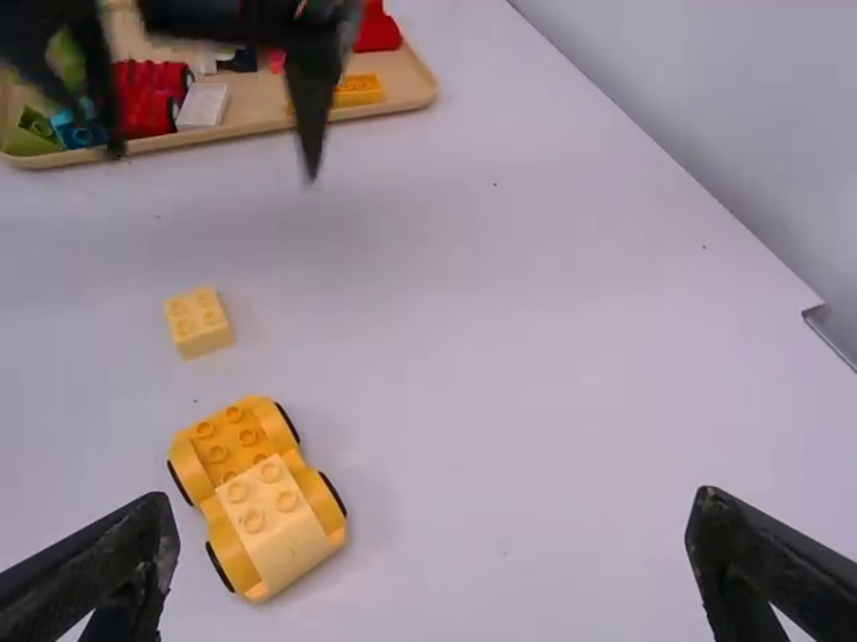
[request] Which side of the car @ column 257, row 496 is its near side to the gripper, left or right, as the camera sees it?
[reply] right
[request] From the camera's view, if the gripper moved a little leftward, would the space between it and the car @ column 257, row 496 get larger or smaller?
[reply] smaller
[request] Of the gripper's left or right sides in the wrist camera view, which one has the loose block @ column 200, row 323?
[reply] left
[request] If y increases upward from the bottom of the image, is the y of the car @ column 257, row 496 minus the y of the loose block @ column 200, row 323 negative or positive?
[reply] negative
